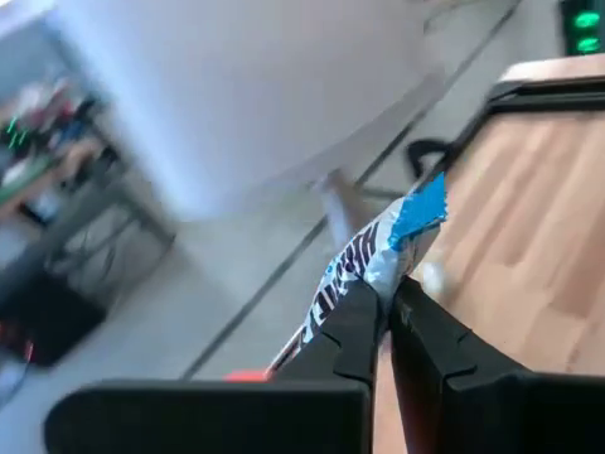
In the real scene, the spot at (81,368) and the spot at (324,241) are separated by 1.631 meters, point to point.
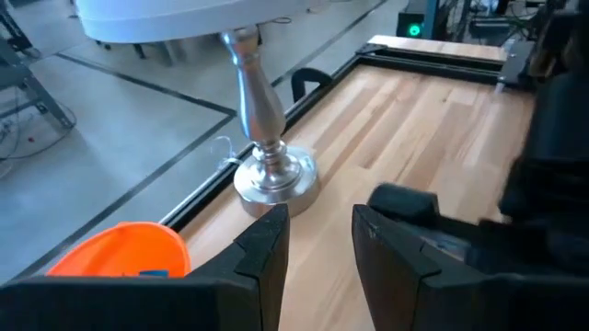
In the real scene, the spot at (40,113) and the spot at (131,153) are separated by 1.526 meters, point to point.
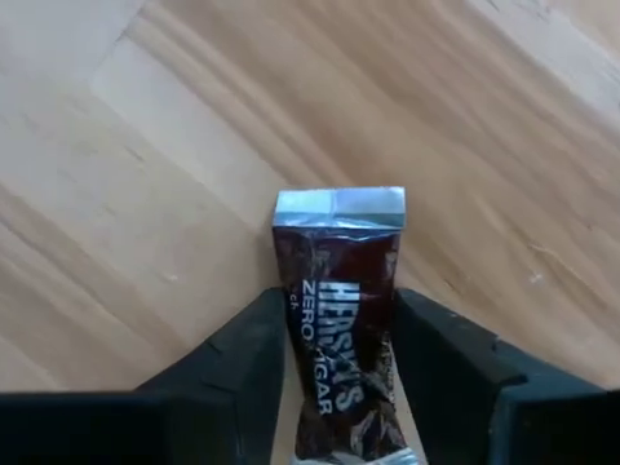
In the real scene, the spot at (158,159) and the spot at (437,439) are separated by 0.090 meters, point to point.
